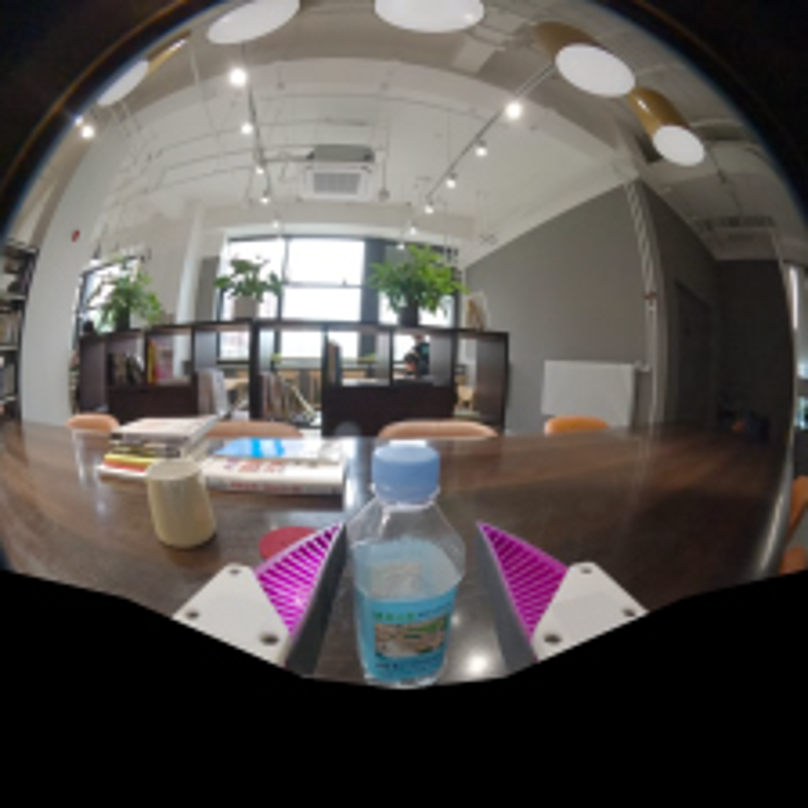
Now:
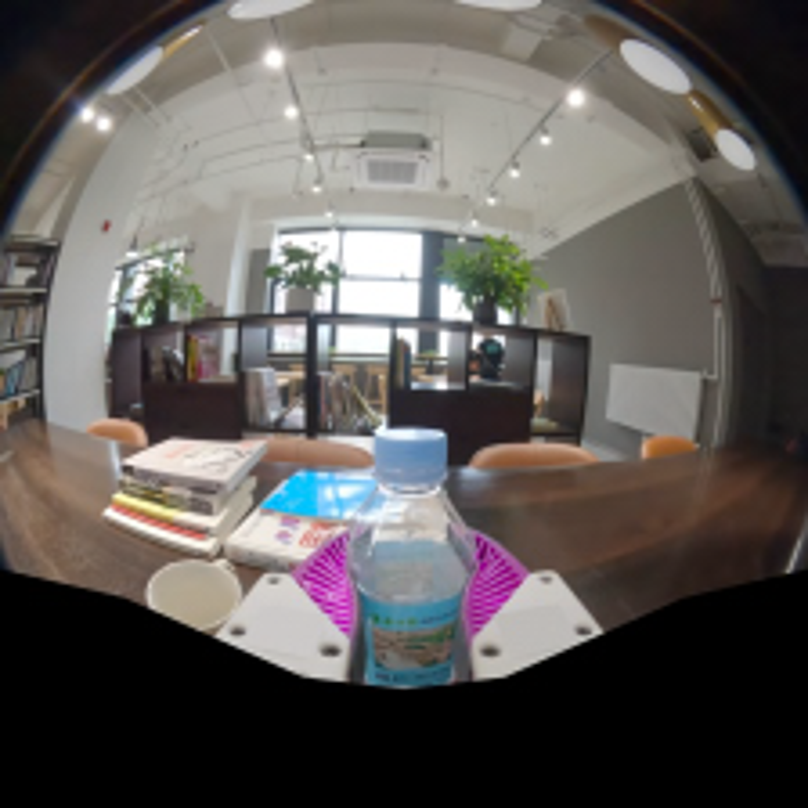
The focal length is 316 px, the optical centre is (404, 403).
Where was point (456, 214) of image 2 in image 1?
[396, 222]
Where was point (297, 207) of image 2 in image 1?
[246, 215]
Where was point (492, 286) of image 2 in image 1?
[415, 291]
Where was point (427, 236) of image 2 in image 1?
[369, 243]
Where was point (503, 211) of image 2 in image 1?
[444, 217]
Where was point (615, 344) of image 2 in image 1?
[548, 342]
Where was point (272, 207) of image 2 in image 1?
[223, 215]
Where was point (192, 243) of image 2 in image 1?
[149, 251]
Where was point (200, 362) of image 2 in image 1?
[158, 366]
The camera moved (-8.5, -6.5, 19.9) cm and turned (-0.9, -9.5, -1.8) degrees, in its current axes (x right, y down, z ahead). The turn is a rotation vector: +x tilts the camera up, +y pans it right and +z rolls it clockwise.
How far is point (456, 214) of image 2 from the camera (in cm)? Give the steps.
In image 1: (396, 222)
Lens distortion: too large to triangulate
Estimated depth ~ 521.6 cm
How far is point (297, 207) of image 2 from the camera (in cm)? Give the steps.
In image 1: (246, 215)
Lens distortion: too large to triangulate
Estimated depth ~ 505.9 cm
